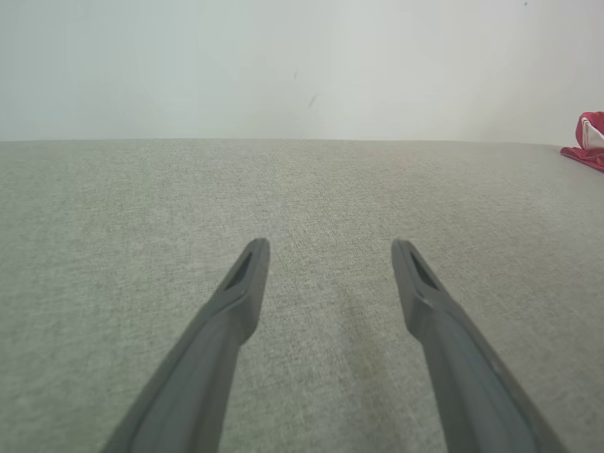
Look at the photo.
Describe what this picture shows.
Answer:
Two dark gripper fingers reach over a mostly bare, speckled greyish surface in front of a pale wall, with a red and white item partly in view at the right edge.
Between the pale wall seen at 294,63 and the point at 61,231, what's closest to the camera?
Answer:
the point at 61,231
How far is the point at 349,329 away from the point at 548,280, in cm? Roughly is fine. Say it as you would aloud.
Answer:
twelve centimetres
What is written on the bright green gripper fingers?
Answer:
The fingers are dark grey, with no visible writing.
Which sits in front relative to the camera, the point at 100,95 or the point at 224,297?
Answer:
the point at 224,297
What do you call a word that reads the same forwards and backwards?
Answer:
A palindrome
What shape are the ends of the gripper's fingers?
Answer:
They are narrow with rounded tips.
